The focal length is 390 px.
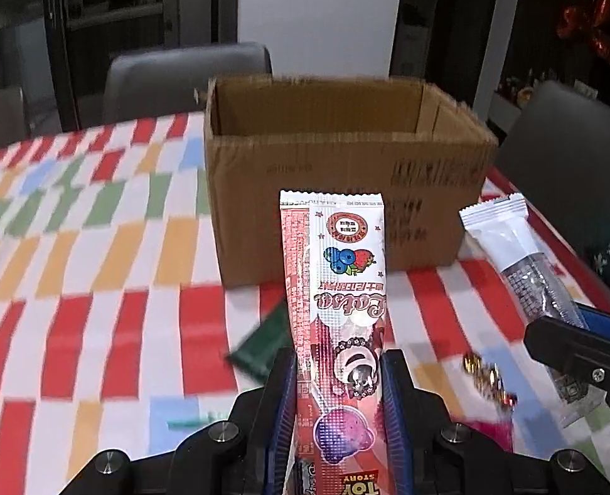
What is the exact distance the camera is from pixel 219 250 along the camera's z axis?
1.017 ft

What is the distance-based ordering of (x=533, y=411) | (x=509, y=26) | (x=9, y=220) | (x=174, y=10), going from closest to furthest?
(x=533, y=411) → (x=9, y=220) → (x=174, y=10) → (x=509, y=26)

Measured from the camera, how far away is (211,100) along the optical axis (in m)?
0.30

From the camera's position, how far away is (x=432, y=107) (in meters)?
0.38

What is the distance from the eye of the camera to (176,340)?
30.1cm

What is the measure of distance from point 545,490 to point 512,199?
5.02 inches

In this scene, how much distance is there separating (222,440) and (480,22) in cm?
313.1

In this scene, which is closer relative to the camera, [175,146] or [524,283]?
[524,283]

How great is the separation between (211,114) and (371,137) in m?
0.12

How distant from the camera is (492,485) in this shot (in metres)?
0.06

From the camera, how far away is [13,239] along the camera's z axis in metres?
0.39

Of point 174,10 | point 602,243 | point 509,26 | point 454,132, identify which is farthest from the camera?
point 509,26

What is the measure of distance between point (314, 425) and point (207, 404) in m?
0.18

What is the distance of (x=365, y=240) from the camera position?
131 mm

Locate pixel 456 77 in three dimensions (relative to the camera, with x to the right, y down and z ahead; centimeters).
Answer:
(122.2, -142.5, 279.7)

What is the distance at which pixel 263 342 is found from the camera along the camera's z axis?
0.958ft

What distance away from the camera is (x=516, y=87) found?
2047mm

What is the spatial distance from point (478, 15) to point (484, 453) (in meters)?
3.15

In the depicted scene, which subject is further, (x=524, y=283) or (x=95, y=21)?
(x=95, y=21)

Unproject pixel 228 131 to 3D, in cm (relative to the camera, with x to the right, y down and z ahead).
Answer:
(-8.0, -12.1, 38.5)

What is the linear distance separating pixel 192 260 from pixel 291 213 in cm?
26.5

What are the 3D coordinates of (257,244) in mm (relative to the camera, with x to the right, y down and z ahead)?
(-38, -2, 312)
